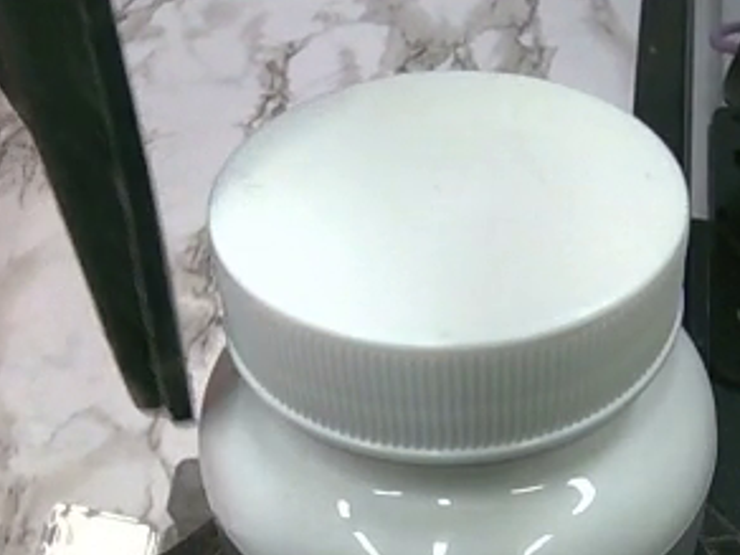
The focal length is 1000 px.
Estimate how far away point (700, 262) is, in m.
0.521
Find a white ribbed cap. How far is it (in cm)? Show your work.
Location: (452, 247)
Edge pixels: (216, 267), (682, 267)
Size in the image = 682 − 216 = 466 px
Physical size ≈ 3.5 cm
Distance = focal length × physical size / size in the image = 1000 × 3.5 / 466 = 7.5 cm
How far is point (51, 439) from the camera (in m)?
0.419
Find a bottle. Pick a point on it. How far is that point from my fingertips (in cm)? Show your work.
Where the fingertips would meet: pixel (476, 505), depth ≈ 14.9 cm
Bottle: pixel (457, 437), depth ≈ 7.2 cm
Ahead = object depth − fingertip depth = 7.2 − 14.9 = -7.7 cm
Right of the fingertips ≈ 0.2 cm
Down from the fingertips ≈ -1.5 cm
Straight-line distance = √(ahead² + right² + down²) = √((-7.7)² + 0.2² + (-1.5)²) = 7.8 cm
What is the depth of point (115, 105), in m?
0.072
